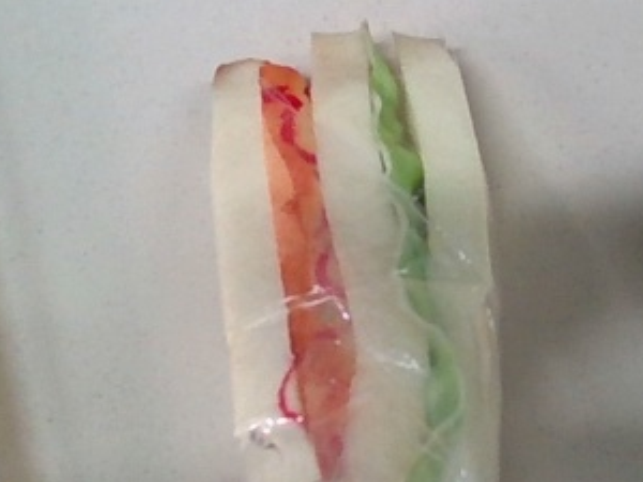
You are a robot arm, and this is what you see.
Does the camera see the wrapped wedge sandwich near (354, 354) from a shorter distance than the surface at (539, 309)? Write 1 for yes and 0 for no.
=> 1
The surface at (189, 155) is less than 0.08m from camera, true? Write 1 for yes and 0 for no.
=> 0
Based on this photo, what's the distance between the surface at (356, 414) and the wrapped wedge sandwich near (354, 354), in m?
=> ~0.010m
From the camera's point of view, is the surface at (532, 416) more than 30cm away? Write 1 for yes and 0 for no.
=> 0
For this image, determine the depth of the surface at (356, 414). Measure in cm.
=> I'd estimate 12.3cm.
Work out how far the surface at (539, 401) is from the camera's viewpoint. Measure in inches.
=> The depth is 7.4in.
